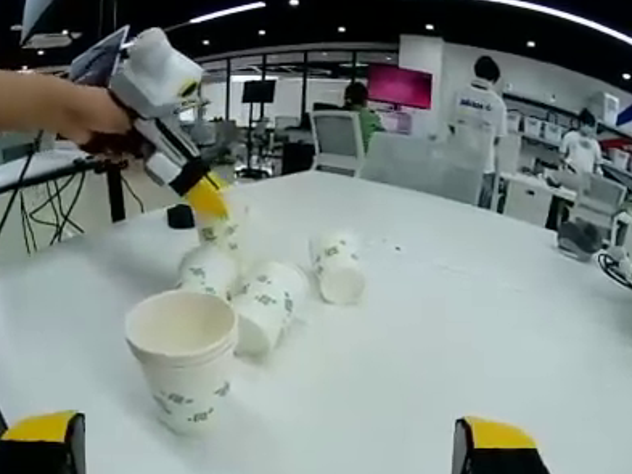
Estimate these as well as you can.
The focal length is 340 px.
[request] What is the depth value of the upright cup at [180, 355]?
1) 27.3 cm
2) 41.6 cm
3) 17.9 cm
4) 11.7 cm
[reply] 3)
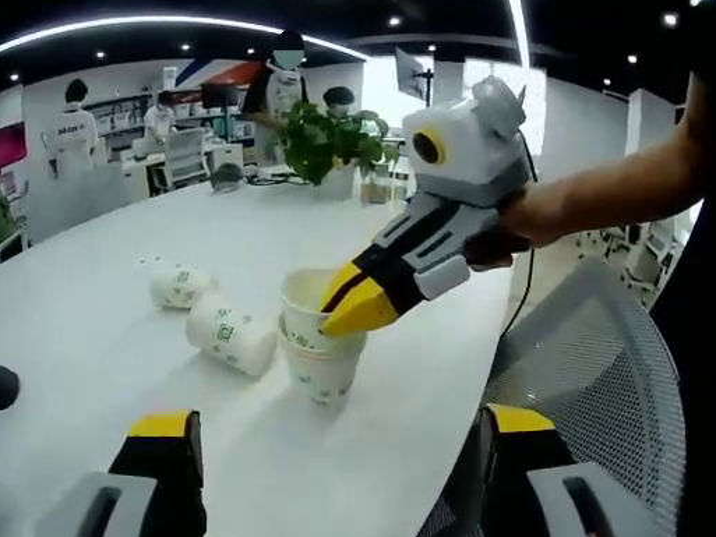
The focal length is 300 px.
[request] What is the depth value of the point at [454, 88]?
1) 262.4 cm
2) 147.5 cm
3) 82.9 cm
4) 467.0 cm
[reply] 4)
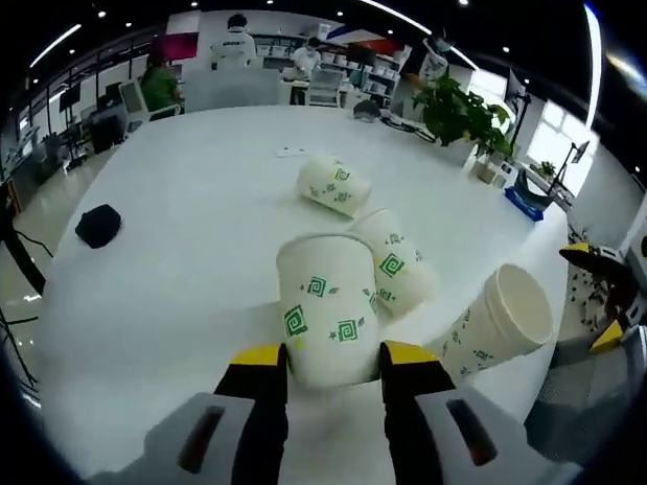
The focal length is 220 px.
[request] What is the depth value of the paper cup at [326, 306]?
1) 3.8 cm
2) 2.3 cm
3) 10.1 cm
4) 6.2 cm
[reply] 3)
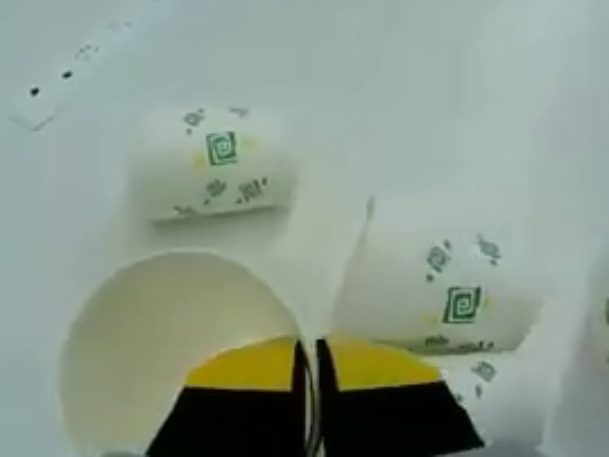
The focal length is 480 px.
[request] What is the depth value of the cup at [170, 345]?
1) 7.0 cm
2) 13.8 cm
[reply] 2)
